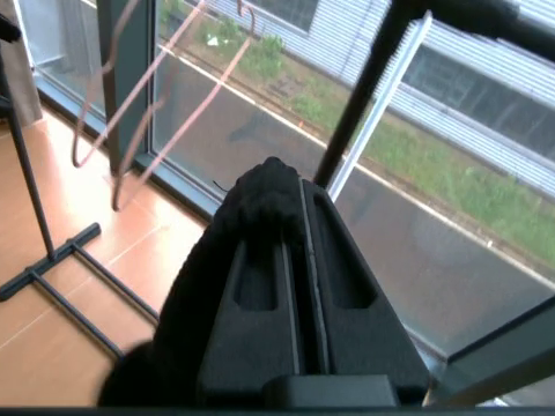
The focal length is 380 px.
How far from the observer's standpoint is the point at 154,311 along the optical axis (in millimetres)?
1244

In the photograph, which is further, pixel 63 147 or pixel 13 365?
pixel 63 147

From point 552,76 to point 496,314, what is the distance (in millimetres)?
691

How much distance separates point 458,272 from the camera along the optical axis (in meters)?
1.113

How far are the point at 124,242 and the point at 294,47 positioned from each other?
91.7 cm

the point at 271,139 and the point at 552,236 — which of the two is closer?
the point at 552,236

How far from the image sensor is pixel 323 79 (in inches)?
40.69

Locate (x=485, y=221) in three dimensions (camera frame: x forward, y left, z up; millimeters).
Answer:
(984, -533, -33)

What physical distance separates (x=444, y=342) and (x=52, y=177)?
64.07 inches

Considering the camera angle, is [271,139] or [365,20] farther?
[271,139]

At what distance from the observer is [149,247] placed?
4.578 feet

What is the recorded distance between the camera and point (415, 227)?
3.650 ft

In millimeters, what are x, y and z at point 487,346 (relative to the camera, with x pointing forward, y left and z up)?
(1167, -641, -422)

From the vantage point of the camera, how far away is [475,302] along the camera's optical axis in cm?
113.9

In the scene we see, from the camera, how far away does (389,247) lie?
1208mm

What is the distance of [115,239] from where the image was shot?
138.9 centimetres

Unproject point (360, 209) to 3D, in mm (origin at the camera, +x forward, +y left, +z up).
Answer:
(1196, -260, -4)

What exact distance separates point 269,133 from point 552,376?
3.367 ft

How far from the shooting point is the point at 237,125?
131.7cm

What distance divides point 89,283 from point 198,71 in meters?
0.831

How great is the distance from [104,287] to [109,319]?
12.4cm
